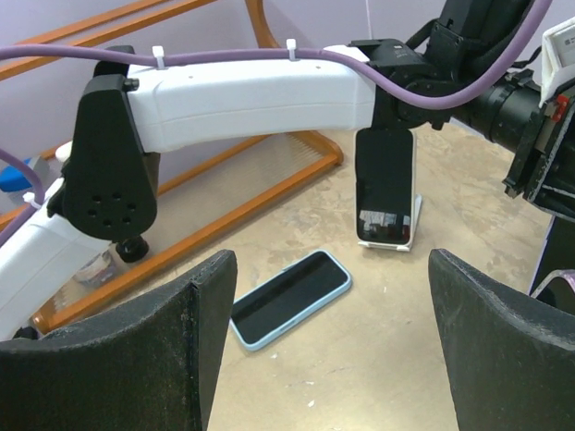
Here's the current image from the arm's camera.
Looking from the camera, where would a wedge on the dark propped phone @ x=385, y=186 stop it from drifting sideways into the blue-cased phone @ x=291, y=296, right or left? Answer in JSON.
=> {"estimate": "left"}
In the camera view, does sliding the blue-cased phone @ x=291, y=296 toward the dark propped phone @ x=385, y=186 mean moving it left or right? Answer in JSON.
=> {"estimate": "right"}
